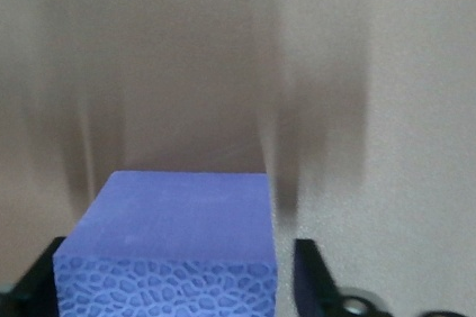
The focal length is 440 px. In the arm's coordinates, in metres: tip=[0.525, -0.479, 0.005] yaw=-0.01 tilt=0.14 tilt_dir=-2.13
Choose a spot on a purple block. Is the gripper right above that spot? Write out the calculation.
Purple block: pixel (169, 281)
Spot straight below the gripper: (184, 269)
Gap right in the picture ≈ 0.003 m
Gap up in the picture ≈ 0.026 m (measured parallel to the ground, though from here the point appears below the landing spot)
Picture right, in the arm's axes = (cos(yaw), sin(yaw)) = (cos(-0.01), sin(-0.01)) = (1.000, -0.010)
Picture up, in the arm's axes = (-sin(yaw), cos(yaw)) = (0.010, 1.000)
Move = gap right * picture right + gap up * picture up = 0.003 * (1.000, -0.010) + 0.026 * (0.010, 1.000) = (0.003, 0.026) m
Target = tip + move = (0.525, -0.479) + (0.003, 0.026) = (0.528, -0.453) m
Distance to move = sqrt(0.003^2 + 0.026^2) = 0.026 m
Lined up (within 0.02 m)? 0.026 >= 0.02, so no
